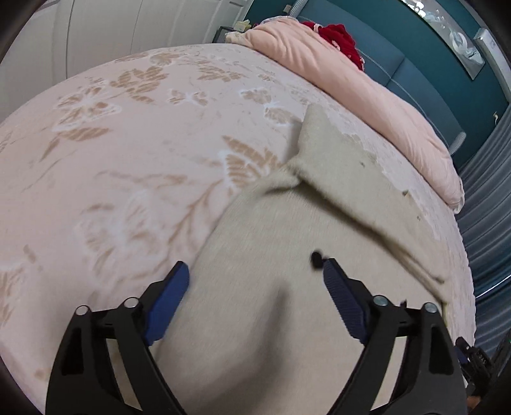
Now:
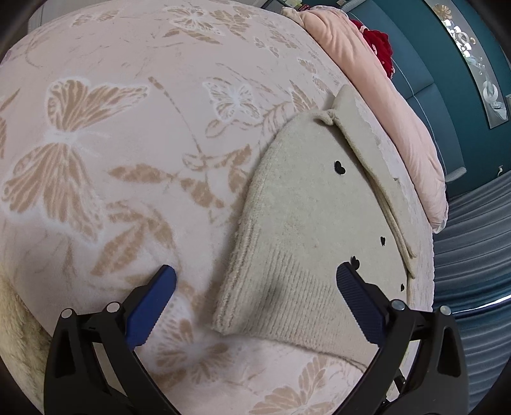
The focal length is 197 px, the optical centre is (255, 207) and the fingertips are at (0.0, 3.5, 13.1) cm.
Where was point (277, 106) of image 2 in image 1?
[195, 205]
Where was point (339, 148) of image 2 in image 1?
[319, 215]
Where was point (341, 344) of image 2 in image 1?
out of view
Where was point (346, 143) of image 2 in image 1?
[327, 204]
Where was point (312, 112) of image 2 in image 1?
[261, 182]
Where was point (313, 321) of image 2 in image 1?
out of view
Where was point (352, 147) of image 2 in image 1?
[338, 206]
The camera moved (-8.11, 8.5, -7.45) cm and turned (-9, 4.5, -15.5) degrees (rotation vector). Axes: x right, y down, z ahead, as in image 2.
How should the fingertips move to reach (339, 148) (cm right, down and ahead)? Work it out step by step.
Same point in image 1: (319, 215)
Lens distortion: too large to triangulate
Depth ≈ 27.2 cm
Right of the camera ≈ 12.9 cm
Down from the camera ≈ -9.0 cm
From the fingertips = (right, down, depth) - fingertips = (12.9, -9.0, 27.2) - (0.0, 3.5, 13.1) = (12.9, -12.5, 14.1) cm
Would the fingertips close on that exact spot? no
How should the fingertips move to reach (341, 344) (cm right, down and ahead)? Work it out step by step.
Same point in image 1: out of view, so can't triangulate
Depth ≈ 16.0 cm
Right of the camera ≈ 9.4 cm
Down from the camera ≈ 15.0 cm
From the fingertips = (right, down, depth) - fingertips = (9.4, 15.0, 16.0) - (0.0, 3.5, 13.1) = (9.4, 11.5, 2.9) cm
Would the fingertips close on that exact spot? no
